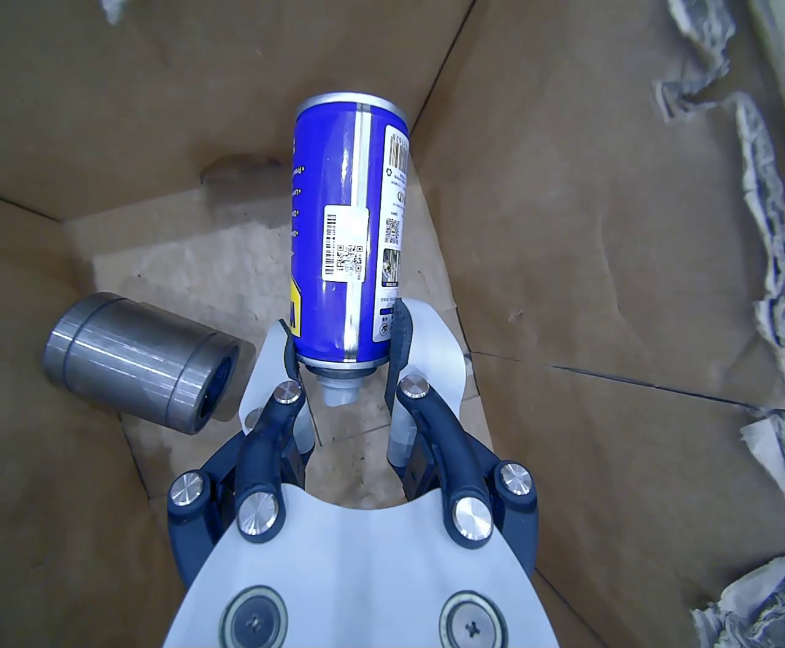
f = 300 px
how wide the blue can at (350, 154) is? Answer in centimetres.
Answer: 4.0 centimetres or so.
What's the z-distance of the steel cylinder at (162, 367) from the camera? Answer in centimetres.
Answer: Somewhere near 13.2 centimetres.
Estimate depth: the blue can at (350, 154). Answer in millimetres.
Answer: Its depth is about 95 millimetres.
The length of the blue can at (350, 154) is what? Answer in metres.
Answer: It's 0.108 metres long.
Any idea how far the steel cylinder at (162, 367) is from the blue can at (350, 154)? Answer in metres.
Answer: My estimate is 0.119 metres.
